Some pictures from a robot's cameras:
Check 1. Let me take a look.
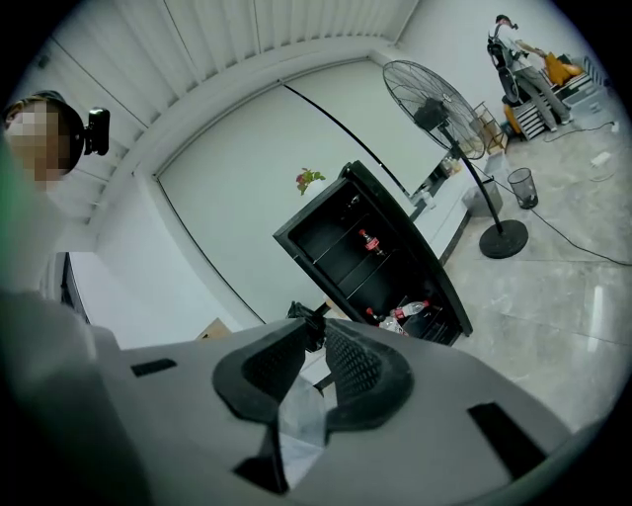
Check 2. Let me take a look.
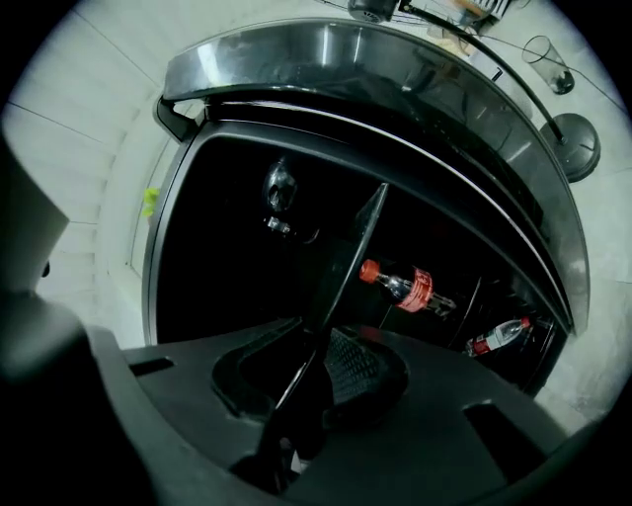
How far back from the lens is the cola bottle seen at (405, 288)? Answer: Roughly 17 centimeters.
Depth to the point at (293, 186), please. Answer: Roughly 13 centimeters.
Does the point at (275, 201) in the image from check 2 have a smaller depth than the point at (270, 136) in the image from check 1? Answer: Yes.
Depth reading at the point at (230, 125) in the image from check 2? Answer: Roughly 9 centimeters.
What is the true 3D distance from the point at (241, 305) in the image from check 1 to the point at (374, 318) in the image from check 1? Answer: Roughly 101 centimeters.
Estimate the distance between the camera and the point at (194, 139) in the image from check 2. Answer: Roughly 9 centimeters.
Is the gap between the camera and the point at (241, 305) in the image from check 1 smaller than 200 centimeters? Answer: Yes.
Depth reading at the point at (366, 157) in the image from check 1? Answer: Roughly 125 centimeters.
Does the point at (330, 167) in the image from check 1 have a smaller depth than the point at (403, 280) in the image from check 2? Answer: No.
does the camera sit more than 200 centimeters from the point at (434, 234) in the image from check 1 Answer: No.
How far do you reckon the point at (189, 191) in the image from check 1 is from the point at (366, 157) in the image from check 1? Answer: Roughly 170 centimeters.
